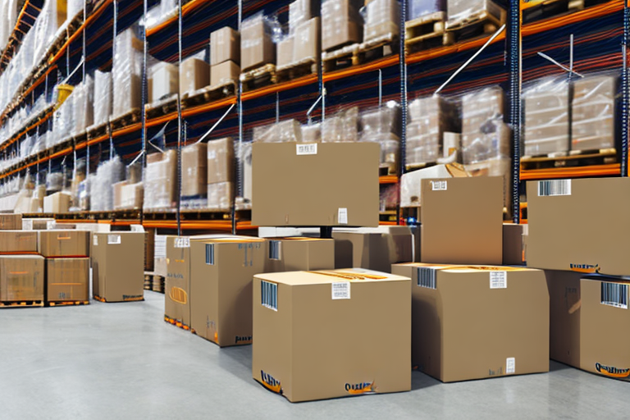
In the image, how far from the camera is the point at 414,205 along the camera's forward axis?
3.33 meters

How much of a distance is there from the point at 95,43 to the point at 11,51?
7077 millimetres

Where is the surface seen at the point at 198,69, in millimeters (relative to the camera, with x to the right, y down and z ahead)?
(-1233, -1495, 5250)

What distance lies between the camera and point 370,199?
2.69 m

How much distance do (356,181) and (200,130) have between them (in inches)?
135

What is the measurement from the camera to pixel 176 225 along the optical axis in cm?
529

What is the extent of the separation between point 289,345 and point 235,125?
12.1 feet

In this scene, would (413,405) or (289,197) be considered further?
(289,197)

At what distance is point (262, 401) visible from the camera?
77.2 inches

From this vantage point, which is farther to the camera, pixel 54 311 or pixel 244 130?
pixel 244 130

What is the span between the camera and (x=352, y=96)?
13.5ft

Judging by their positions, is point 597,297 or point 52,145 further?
point 52,145

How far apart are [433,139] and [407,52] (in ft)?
2.37

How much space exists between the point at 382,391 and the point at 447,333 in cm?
40

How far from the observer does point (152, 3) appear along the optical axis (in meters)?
6.21

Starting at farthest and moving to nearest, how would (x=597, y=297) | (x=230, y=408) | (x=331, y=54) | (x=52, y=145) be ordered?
(x=52, y=145) > (x=331, y=54) > (x=597, y=297) > (x=230, y=408)

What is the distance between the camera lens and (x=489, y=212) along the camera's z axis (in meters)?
2.56

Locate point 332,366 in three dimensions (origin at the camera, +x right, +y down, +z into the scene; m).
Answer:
(0.07, 0.63, 1.98)

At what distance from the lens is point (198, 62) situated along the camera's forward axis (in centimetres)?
523

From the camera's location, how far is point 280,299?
2.01 meters

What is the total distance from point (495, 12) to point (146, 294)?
160 inches

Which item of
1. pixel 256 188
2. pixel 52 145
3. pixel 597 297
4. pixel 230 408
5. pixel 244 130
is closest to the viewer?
pixel 230 408

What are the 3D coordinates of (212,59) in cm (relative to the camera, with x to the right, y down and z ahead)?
(-106, -155, 510)
